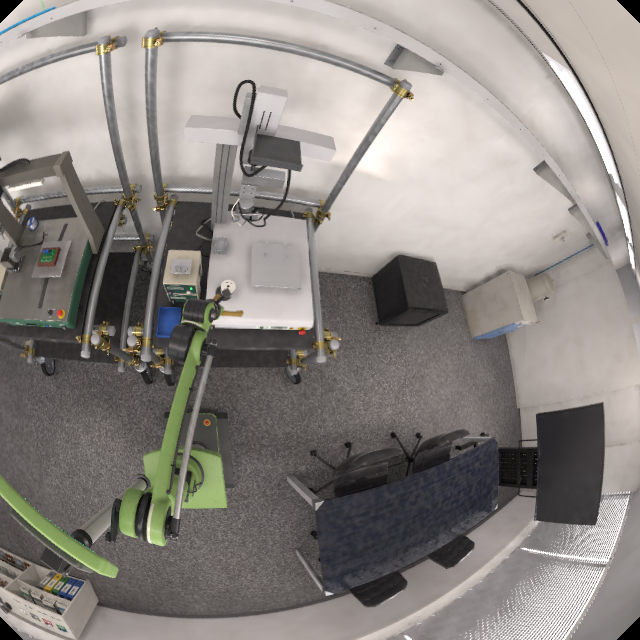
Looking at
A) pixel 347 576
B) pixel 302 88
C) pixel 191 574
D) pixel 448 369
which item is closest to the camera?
pixel 302 88

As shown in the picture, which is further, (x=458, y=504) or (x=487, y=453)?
(x=487, y=453)

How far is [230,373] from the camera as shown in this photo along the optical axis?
2053 mm

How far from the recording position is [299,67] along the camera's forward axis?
761mm

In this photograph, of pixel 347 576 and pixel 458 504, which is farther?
pixel 458 504

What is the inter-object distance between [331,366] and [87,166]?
2.491 m

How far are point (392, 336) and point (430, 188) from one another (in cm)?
161.5

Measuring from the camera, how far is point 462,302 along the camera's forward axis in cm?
341.5

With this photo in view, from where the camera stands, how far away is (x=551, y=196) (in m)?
1.451

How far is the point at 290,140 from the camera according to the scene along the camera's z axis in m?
0.704

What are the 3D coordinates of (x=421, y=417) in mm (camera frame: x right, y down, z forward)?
(1103, 1059, 2578)

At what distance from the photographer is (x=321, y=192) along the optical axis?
1.597m

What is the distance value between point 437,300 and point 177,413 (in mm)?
2368

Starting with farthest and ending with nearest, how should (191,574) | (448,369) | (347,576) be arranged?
(448,369) > (191,574) > (347,576)

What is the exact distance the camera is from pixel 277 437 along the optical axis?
6.632 ft

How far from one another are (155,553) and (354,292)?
3.217 metres

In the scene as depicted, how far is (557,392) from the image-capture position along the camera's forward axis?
2.659 m

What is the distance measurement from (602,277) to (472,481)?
3192 millimetres

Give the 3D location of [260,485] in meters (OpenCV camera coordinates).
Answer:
(-0.490, 1.364, 1.834)

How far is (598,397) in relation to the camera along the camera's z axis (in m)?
2.029

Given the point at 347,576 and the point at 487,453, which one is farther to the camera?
the point at 487,453

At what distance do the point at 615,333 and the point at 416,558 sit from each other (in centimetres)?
357.1

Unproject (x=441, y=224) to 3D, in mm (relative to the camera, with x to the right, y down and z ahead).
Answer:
(1035, -814, 1976)
